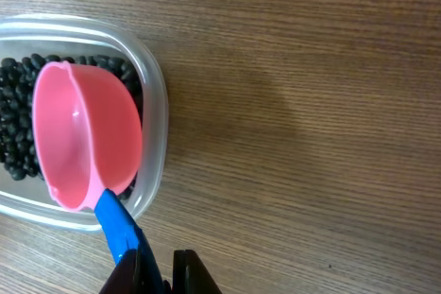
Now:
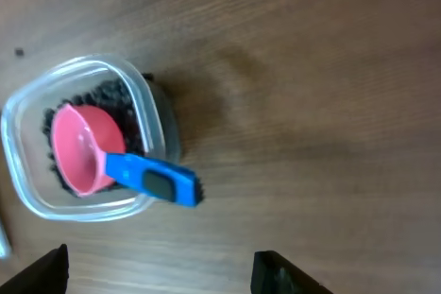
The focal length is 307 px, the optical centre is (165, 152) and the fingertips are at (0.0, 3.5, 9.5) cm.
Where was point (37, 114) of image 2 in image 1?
out of view
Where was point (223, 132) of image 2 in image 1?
[216, 161]
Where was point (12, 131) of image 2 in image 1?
out of view
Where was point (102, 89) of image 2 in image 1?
[96, 63]
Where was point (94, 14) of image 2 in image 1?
out of view
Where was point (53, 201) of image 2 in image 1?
out of view
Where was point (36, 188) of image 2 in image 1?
out of view
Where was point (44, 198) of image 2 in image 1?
out of view
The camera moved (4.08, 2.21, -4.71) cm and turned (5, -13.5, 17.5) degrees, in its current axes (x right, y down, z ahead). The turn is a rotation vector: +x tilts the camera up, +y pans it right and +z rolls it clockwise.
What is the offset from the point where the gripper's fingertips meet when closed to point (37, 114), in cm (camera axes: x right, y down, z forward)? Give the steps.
In image 1: out of view, so can't triangulate
Depth ≈ 28.8 cm
Right of the camera = (x − centre x) × depth / focal length = (37 − 165) × 28.8 / 307 = -12.0 cm
Down from the camera = (y − centre y) × depth / focal length = (114 − 152) × 28.8 / 307 = -3.6 cm
Offset = (right, down, depth) − fingertips = (-12.0, -3.6, 28.8) − (0.0, 3.5, 9.5) = (-12.0, -7.1, 19.3) cm
Is that point where the fingertips would close? no
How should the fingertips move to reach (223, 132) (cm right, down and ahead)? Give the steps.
In image 1: (216, 161)
Lens distortion: small
Without the rotation = (216, 161) rotated by (-5, 13.5, -17.5) degrees = (299, 161)
Parallax in x = 299 − 223 = 76 px
Pixels from centre = 299 − 165 = 134 px
Depth = (focal length × move right − pixels from centre × move ahead) / parallax = (307 × 4.08 − 134 × (-4.71)) / 76 = (1252.56 − (-631.14)) / 76 = 1883.7 / 76 = 24.8 cm
Right of the camera = (x − centre x) × depth / focal length = (223 − 165) × 24.8 / 307 = 4.7 cm
Down from the camera = (y − centre y) × depth / focal length = (132 − 152) × 24.8 / 307 = -1.6 cm
Offset = (right, down, depth) − fingertips = (4.7, -1.6, 24.8) − (0.0, 3.5, 9.5) = (4.7, -5.1, 15.3) cm
Is that point where the fingertips would close? no
